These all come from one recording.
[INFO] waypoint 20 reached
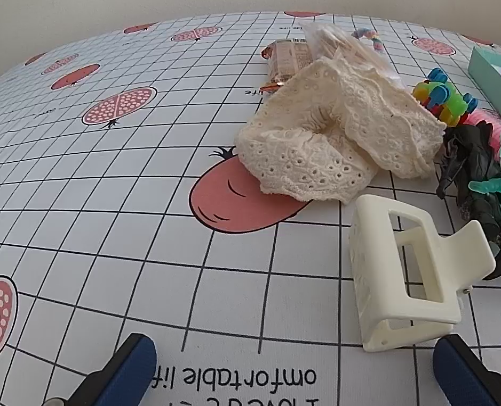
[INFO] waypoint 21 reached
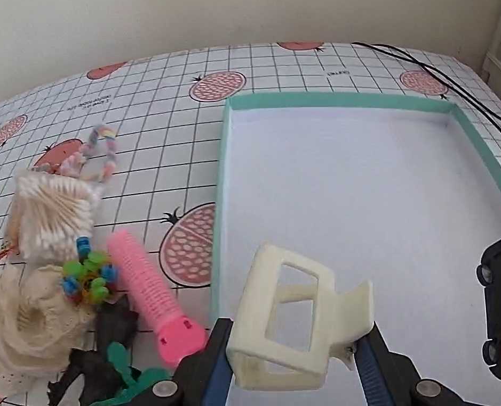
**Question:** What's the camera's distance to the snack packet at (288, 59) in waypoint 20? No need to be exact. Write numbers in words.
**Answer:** Twenty-four centimetres.

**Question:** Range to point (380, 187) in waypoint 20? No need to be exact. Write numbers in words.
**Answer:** Seventeen centimetres.

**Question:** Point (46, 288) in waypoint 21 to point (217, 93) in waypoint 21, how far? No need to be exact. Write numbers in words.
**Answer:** Twenty-seven centimetres.

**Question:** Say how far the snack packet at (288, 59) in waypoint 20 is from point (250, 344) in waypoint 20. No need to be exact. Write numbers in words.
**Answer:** Twenty-two centimetres.

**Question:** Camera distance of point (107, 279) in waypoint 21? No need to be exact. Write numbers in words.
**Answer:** Eighteen centimetres.

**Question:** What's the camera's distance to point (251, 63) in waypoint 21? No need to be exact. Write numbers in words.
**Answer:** Forty-one centimetres.

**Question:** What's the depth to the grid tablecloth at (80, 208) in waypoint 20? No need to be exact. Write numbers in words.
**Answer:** Eighteen centimetres.

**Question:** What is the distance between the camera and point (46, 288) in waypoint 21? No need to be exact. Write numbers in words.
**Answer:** Nineteen centimetres.

